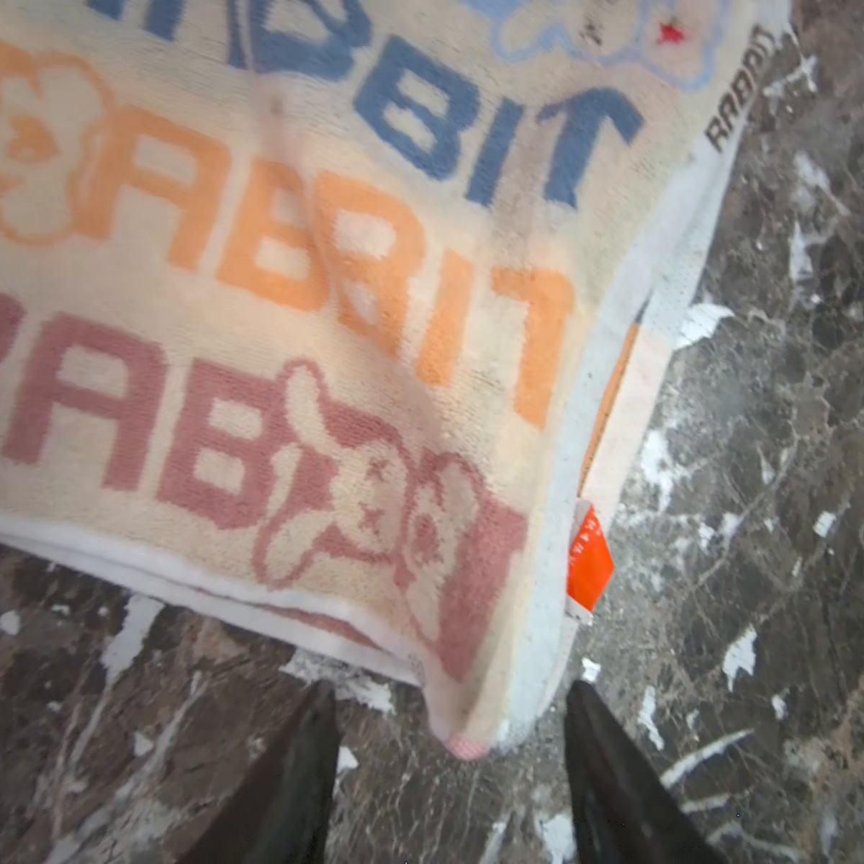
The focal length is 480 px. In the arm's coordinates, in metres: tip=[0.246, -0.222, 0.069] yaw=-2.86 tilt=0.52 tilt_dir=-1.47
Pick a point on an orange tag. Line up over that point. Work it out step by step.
Orange tag: at (589, 559)
Where the gripper would land: (429, 639)
Offset right in the picture ≈ 0.051 m
Offset up in the picture ≈ 0.015 m
Picture right, in the arm's axes = (cos(yaw), sin(yaw)) = (cos(-2.86), sin(-2.86)) = (-0.961, -0.278)
Picture up, in the arm's axes = (-sin(yaw), cos(yaw)) = (0.278, -0.961)
Move = offset right × picture right + offset up × picture up = 0.051 × (-0.961, -0.278) + 0.015 × (0.278, -0.961) = (-0.045, -0.029) m
Target = tip + move = (0.246, -0.222) + (-0.045, -0.029) = (0.201, -0.251) m
Distance to move = √((-0.045)² + (-0.029)²) = 0.054 m
Already lined up (within 0.02 m)? 0.054 ≥ 0.02, so no
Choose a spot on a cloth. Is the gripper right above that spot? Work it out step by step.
Cloth: at (233, 271)
Where the gripper would land: (429, 639)
Offset right in the picture ≈ -0.057 m
Offset up in the picture ≈ 0.099 m
Picture right, in the arm's axes = (cos(yaw), sin(yaw)) = (cos(-2.86), sin(-2.86)) = (-0.961, -0.278)
Picture up, in the arm's axes = (-sin(yaw), cos(yaw)) = (0.278, -0.961)
Move = offset right × picture right + offset up × picture up = -0.057 × (-0.961, -0.278) + 0.099 × (0.278, -0.961) = (0.082, -0.079) m
Target = tip + move = (0.246, -0.222) + (0.082, -0.079) = (0.328, -0.301) m
Distance to move = √(0.082² + (-0.079)²) = 0.114 m
Lined up (within 0.02 m)? 0.114 ≥ 0.02, so no
